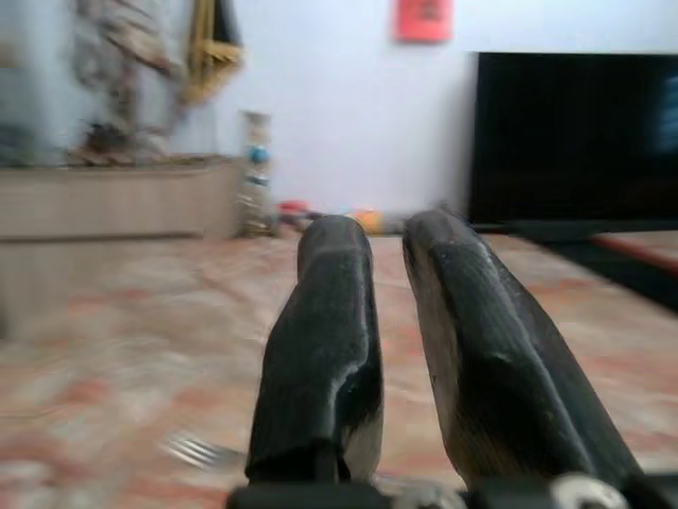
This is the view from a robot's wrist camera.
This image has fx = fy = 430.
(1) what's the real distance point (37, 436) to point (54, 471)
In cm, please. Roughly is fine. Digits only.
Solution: 6
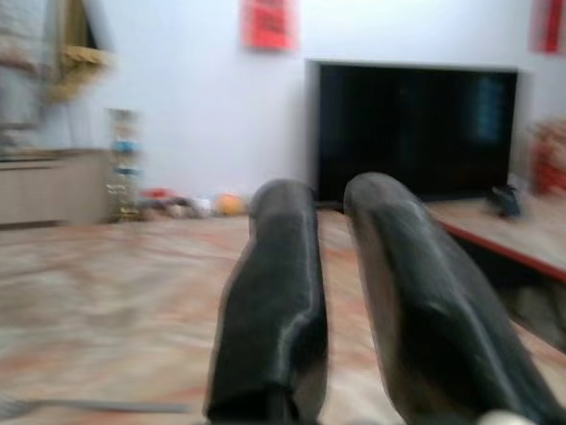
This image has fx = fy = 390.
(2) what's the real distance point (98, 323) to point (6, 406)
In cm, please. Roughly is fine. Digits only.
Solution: 14
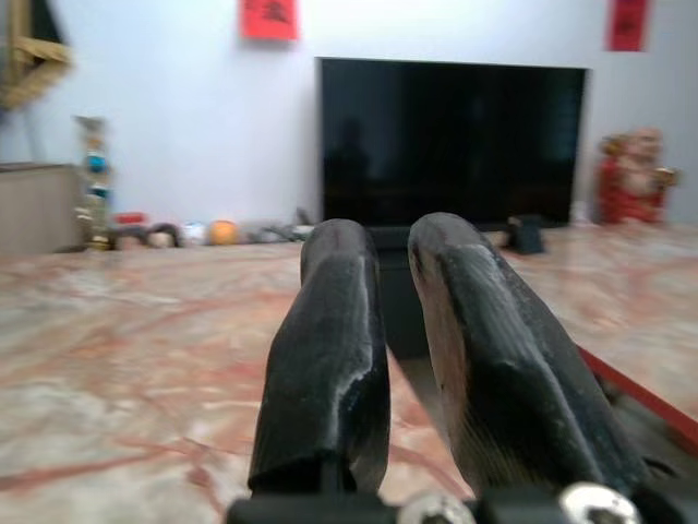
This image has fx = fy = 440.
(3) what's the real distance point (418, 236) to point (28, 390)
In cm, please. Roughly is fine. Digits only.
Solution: 45
